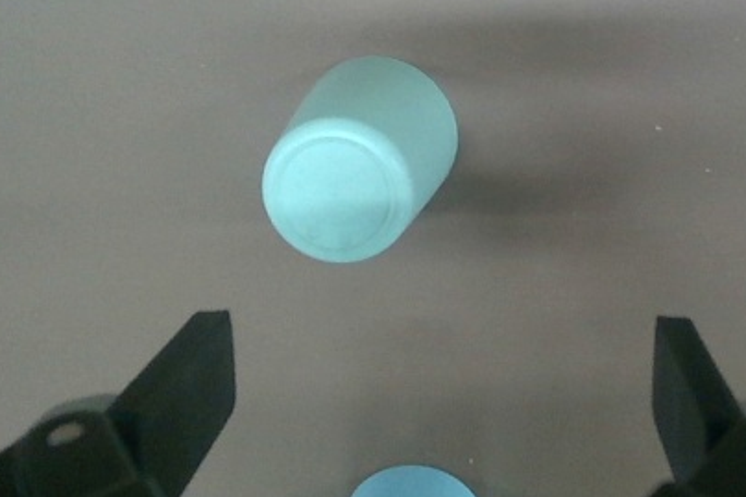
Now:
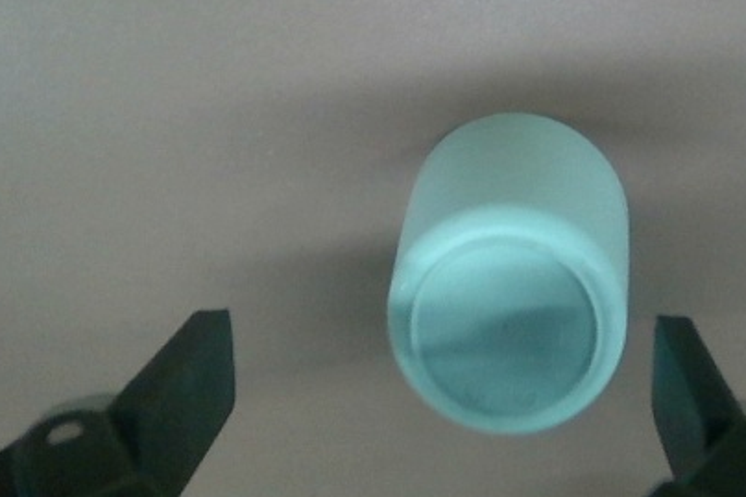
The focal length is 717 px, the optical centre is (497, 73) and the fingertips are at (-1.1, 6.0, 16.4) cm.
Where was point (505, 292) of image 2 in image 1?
[338, 173]
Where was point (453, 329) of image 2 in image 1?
[302, 192]
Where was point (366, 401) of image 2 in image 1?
[259, 240]
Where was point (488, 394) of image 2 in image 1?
[321, 235]
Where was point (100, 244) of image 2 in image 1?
[72, 120]
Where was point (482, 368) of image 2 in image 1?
[319, 218]
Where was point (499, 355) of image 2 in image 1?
[330, 211]
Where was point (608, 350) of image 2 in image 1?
[398, 215]
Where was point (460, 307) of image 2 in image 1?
[308, 179]
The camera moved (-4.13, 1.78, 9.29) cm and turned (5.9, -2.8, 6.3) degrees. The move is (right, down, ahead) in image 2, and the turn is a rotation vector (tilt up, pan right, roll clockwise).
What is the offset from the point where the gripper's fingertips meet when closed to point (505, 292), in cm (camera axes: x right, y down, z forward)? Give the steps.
In image 1: (338, 173)
Lens distortion: small
Corrected for the turn = (338, 173) rotated by (-5.9, 2.8, -6.3) degrees = (388, 263)
Parallax in x = 388 − 505 = -117 px
Pixels from centre = 388 − 497 = -109 px
Depth = (focal length × move right − pixels from centre × move ahead) / parallax = (717 × (-4.13) − (-109) × 9.29) / (-117) = (-2961.21 − (-1012.61)) / (-117) = -1948.6 / (-117) = 16.7 cm
Right of the camera = (x − centre x) × depth / focal length = (505 − 497) × 16.7 / 717 = 0.2 cm
Down from the camera = (y − centre y) × depth / focal length = (292 − 73) × 16.7 / 717 = 5.1 cm
From the fingertips = (right, down, depth) − fingertips = (0.2, 5.1, 16.7) − (-1.1, 6.0, 16.4) = (1.3, -0.9, 0.3) cm
Between the fingers? yes
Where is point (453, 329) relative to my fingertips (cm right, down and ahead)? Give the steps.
In image 1: (302, 192)
Lens distortion: small
Corrected for the turn = (302, 192) rotated by (-5.9, 2.8, -6.3) degrees = (353, 287)
Parallax in x = 353 − 453 = -100 px
Pixels from centre = 353 − 497 = -144 px
Depth = (focal length × move right − pixels from centre × move ahead) / parallax = (717 × (-4.13) − (-144) × 9.29) / (-100) = (-2961.21 − (-1337.76)) / (-100) = -1623.45 / (-100) = 16.2 cm
Right of the camera = (x − centre x) × depth / focal length = (453 − 497) × 16.2 / 717 = -1.0 cm
Down from the camera = (y − centre y) × depth / focal length = (329 − 73) × 16.2 / 717 = 5.8 cm
From the fingertips = (right, down, depth) − fingertips = (-1.0, 5.8, 16.2) − (-1.1, 6.0, 16.4) = (0.1, -0.2, -0.2) cm
Between the fingers? yes
